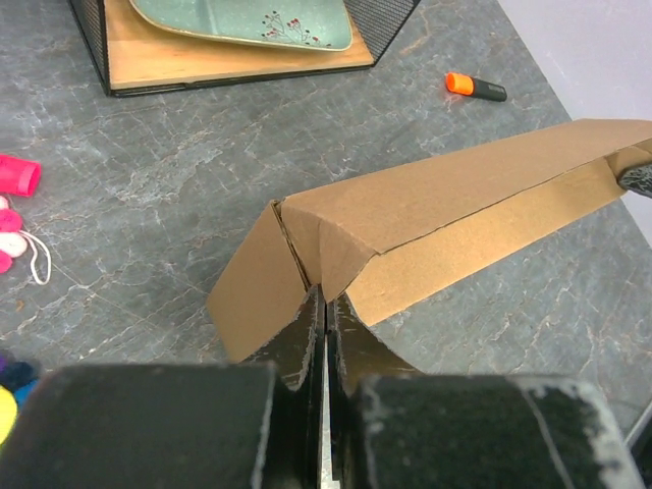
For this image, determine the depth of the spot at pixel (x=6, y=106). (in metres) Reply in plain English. In camera coordinates, the spot at pixel (x=6, y=106) has a depth of 0.296 m.
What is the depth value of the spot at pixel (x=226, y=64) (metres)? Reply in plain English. The spot at pixel (x=226, y=64) lies at roughly 0.375 m from the camera.
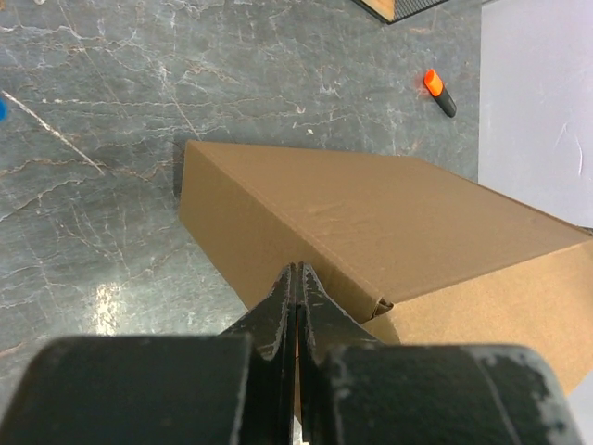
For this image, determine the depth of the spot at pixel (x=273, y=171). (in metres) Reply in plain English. In camera coordinates, the spot at pixel (x=273, y=171) has a depth of 0.234 m.
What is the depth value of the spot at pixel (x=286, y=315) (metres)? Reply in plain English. The spot at pixel (x=286, y=315) lies at roughly 0.091 m from the camera.
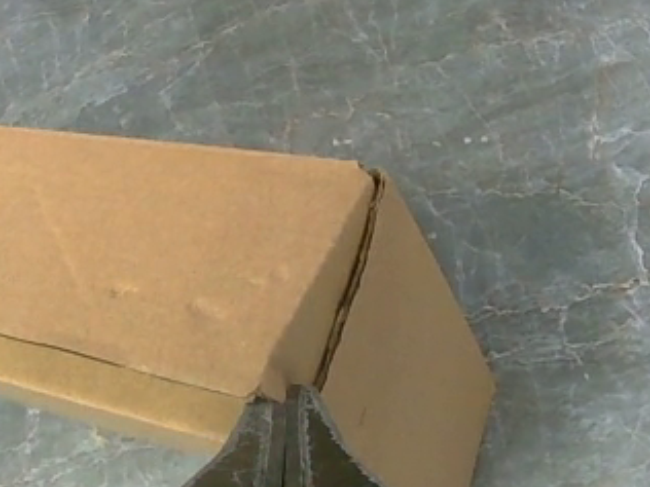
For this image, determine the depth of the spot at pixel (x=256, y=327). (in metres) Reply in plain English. In camera coordinates, the spot at pixel (x=256, y=327) has a depth of 0.150 m.
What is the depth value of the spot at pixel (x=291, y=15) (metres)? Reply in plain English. The spot at pixel (x=291, y=15) lies at roughly 0.403 m from the camera.
